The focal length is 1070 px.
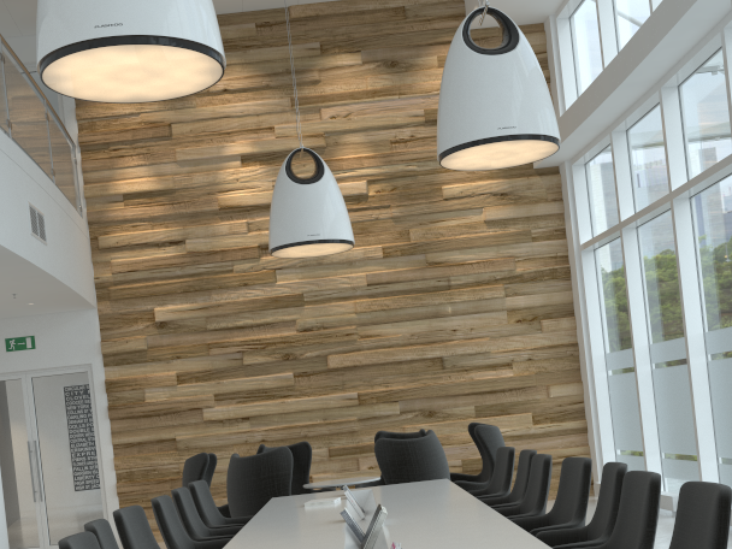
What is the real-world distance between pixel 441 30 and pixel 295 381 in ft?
16.0

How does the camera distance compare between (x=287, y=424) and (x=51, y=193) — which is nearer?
(x=51, y=193)

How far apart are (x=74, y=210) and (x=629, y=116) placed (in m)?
6.48

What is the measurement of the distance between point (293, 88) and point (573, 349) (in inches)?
195

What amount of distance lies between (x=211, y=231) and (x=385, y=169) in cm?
239

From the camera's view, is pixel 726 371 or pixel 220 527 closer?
pixel 220 527

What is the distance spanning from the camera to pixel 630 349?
12.5 m

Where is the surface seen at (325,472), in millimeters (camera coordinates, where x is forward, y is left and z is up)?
(13644, 525, -2553)

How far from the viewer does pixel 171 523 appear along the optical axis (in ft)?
22.3

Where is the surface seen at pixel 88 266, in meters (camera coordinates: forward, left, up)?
(13.70, 3.50, 0.08)

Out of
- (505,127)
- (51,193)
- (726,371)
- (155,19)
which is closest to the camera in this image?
(155,19)

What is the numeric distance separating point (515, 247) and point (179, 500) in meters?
7.56

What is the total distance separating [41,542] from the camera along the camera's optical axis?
13710 millimetres

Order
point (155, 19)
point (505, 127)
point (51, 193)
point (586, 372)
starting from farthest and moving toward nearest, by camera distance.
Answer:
1. point (586, 372)
2. point (51, 193)
3. point (505, 127)
4. point (155, 19)

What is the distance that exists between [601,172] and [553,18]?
224 centimetres

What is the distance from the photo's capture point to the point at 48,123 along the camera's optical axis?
12.2 meters

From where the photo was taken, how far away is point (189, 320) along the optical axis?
45.7 feet

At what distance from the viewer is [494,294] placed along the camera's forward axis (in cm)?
1384

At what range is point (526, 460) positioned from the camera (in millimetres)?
7692

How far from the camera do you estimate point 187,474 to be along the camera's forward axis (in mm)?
10578

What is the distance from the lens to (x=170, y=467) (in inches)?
539

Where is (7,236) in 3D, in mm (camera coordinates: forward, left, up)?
(9409, 3083, 314)

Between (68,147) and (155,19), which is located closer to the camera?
(155,19)
